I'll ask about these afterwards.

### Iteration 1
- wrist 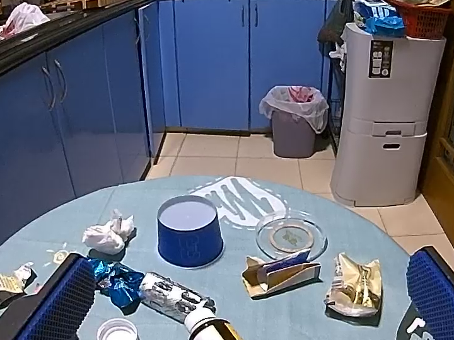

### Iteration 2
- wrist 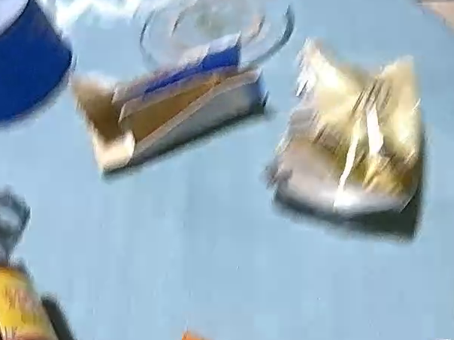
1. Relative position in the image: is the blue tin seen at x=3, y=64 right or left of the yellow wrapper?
Left
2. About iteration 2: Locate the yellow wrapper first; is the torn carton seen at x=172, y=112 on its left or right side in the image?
Left
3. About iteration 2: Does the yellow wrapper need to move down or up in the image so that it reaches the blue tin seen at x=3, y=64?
Up
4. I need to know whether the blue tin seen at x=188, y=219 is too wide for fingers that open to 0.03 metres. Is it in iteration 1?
Yep
